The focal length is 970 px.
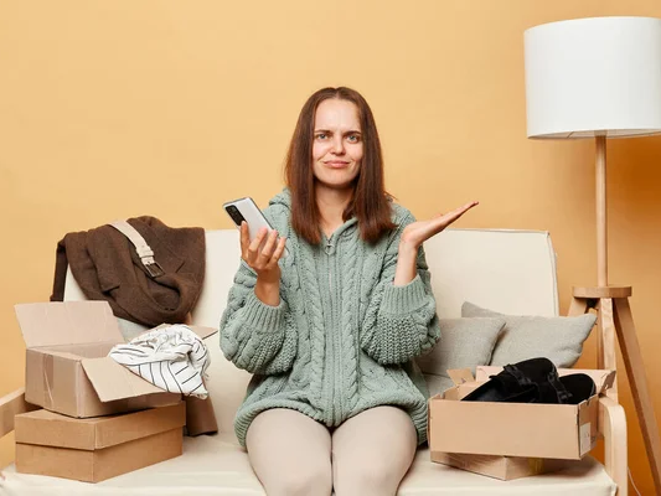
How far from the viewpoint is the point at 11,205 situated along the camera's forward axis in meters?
3.10

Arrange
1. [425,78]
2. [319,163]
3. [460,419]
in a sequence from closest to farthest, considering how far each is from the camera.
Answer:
[460,419], [319,163], [425,78]

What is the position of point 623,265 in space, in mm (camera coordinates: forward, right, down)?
(3085, 926, 57)

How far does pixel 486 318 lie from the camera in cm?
237

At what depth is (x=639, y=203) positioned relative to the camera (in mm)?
3072

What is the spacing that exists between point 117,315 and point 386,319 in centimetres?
73

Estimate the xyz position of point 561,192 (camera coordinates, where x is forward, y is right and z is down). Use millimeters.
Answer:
(3075, 728, -174)

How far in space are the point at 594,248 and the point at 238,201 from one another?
1483mm

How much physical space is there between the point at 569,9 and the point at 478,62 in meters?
0.33

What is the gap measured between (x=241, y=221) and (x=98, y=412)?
490mm

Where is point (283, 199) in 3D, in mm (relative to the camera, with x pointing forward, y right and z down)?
(2304, -112, -116)

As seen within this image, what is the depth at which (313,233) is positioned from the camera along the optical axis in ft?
7.26

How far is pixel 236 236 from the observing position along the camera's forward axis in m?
2.59

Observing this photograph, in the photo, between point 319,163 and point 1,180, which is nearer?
point 319,163

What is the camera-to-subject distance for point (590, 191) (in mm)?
3076

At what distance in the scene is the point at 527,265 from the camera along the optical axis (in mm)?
2587

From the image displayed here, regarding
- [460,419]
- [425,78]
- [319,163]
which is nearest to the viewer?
[460,419]

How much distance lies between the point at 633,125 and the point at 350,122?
746 mm

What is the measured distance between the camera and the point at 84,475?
6.40 feet

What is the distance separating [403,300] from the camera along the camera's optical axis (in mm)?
2115

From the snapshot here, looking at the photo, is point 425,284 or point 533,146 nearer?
point 425,284

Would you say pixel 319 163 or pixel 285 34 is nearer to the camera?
pixel 319 163

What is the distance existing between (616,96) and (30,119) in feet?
5.90
